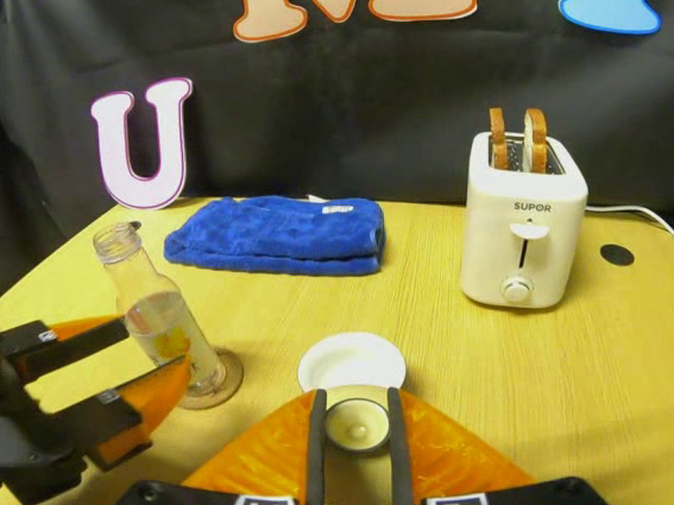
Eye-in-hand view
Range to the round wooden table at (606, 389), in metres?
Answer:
0.276 m.
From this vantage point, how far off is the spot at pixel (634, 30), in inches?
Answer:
12.5 in.
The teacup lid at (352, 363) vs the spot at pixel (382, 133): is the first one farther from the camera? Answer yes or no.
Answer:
No.
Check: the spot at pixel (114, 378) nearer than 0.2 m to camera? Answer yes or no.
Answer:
No.
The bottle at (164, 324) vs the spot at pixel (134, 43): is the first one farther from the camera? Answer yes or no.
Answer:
No.
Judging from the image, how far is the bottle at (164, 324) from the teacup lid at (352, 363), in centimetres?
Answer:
16.6 cm.
